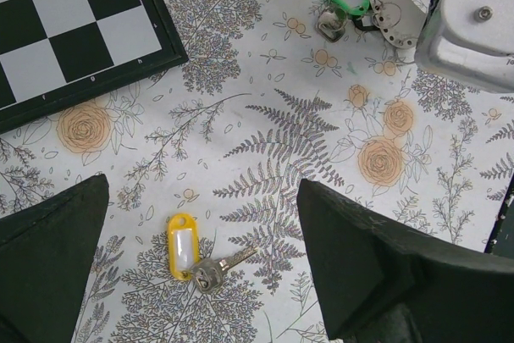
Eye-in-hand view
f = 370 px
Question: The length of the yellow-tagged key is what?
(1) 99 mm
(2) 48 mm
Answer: 2

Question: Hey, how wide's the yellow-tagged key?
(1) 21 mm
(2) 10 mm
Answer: 1

